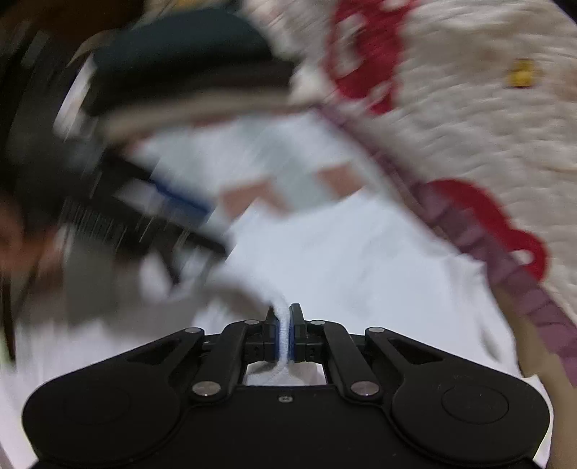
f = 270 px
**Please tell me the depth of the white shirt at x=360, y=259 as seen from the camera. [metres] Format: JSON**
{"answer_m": 0.289}

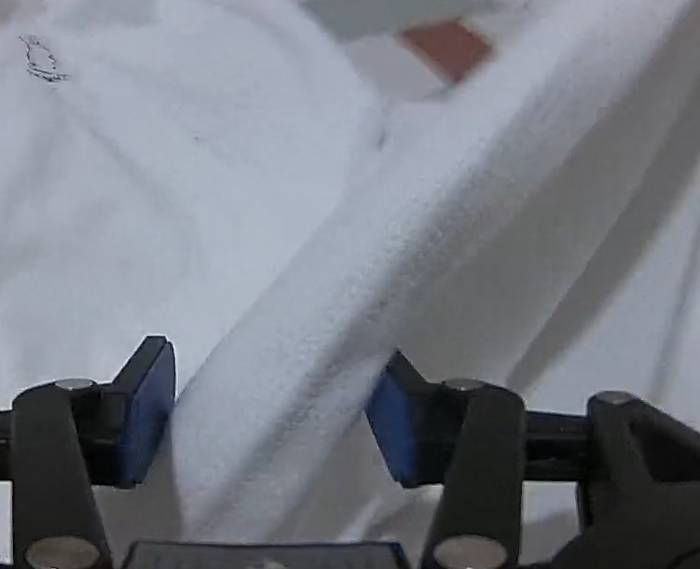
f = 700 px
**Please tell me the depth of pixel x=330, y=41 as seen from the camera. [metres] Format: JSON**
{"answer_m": 0.408}

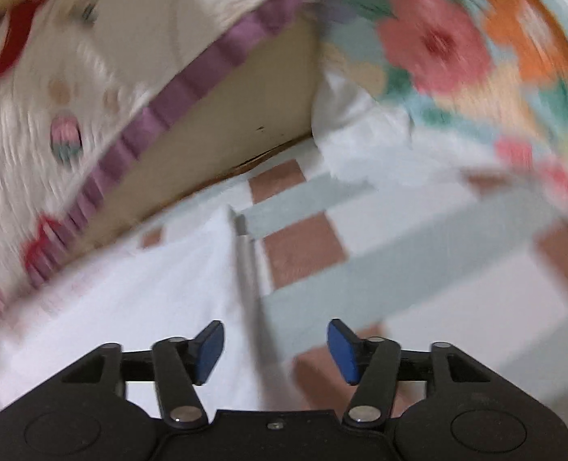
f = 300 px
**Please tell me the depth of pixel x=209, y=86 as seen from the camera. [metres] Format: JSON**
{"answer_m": 0.342}

